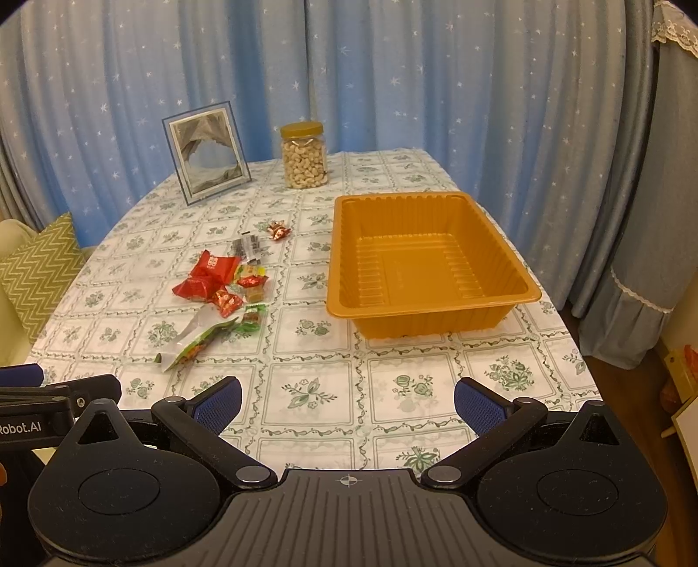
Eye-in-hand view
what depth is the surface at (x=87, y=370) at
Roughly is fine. The image puts the surface at (x=87, y=370) at a depth of 0.33 m.
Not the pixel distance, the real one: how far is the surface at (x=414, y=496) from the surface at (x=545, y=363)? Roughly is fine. The distance from the surface at (x=414, y=496) to the surface at (x=545, y=363) is 0.32 m.
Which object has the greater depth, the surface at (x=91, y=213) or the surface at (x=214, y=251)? Comparing the surface at (x=91, y=213) with the surface at (x=214, y=251), the object at greater depth is the surface at (x=91, y=213).
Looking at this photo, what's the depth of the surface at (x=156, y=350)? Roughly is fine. Seen from the camera, the surface at (x=156, y=350) lies at a depth of 0.35 m.
